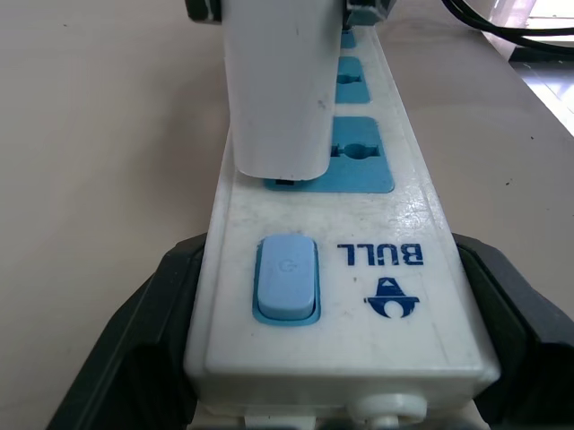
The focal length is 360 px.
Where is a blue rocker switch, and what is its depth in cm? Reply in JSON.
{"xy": [287, 279], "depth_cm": 6.9}
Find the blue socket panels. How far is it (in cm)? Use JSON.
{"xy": [362, 153], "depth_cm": 10.2}
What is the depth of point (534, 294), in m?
0.066
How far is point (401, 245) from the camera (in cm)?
7.8
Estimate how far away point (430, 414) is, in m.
0.073
